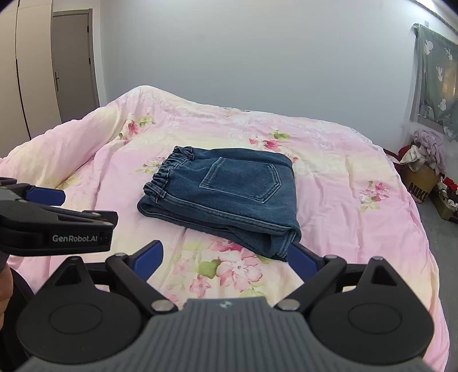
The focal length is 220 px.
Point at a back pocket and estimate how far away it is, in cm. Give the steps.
Location: (252, 180)
Edge pixels: (209, 169), (279, 186)
Span in pixels = sqrt((279 - 209)^2 + (186 - 169)^2) = 72 px
Real span: about 14.7 cm
Distance = focal length * real span / span in pixels = 220 * 14.7 / 72 = 44.9 cm
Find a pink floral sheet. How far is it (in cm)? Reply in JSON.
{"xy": [357, 212], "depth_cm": 41.6}
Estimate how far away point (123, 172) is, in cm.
56.9
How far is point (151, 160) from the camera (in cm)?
62.1
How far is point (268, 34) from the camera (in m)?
1.579
